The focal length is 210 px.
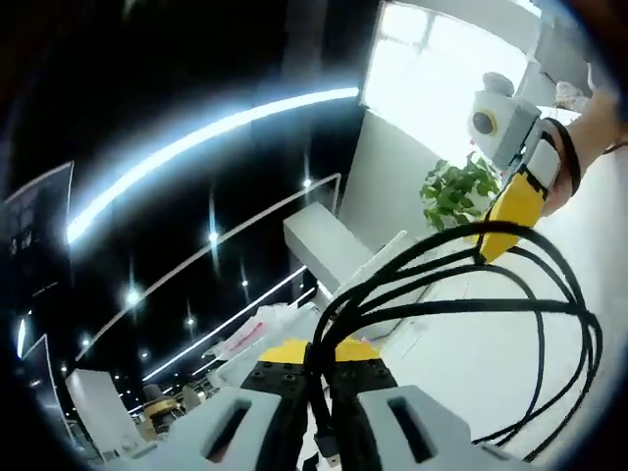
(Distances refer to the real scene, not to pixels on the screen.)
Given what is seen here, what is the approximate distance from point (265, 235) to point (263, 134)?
196.2 cm

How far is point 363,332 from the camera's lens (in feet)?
2.50

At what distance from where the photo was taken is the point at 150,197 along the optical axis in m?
1.70

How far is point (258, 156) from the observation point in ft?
7.93

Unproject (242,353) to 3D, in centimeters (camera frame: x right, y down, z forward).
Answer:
(-24.9, 36.7, 55.5)

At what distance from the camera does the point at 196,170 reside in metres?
1.95

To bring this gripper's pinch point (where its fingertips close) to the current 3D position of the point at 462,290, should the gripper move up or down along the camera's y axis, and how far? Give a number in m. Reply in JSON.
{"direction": "down", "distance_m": 0.072}

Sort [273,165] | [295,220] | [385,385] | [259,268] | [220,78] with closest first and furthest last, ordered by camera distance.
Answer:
[385,385], [220,78], [273,165], [295,220], [259,268]

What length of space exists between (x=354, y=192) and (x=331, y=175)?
634 mm

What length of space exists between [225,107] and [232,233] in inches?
68.26

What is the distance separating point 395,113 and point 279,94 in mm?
1512

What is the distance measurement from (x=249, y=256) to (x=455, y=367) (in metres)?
3.97

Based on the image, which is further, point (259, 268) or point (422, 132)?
point (259, 268)

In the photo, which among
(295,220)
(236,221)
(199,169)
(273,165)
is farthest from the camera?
(295,220)

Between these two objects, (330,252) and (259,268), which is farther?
(259,268)

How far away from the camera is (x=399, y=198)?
306.7 centimetres

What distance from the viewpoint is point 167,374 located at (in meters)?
3.53

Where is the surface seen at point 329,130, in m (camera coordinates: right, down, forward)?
(0.126, -1.628, 2.783)

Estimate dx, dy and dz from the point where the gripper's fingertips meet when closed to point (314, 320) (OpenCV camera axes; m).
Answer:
(-0.019, 0.222, 0.533)

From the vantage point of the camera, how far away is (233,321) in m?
4.98

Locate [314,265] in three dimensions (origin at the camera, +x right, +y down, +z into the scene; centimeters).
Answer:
(-10.2, 42.6, 333.8)

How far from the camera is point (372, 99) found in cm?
236.9

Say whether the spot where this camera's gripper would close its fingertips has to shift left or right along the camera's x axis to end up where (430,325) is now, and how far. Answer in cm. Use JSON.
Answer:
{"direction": "right", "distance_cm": 26.2}

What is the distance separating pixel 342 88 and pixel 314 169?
1.50 meters

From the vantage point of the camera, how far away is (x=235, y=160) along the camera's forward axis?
7.310 ft

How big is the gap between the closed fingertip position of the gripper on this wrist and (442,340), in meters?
0.31

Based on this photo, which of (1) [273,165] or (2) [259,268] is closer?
(1) [273,165]
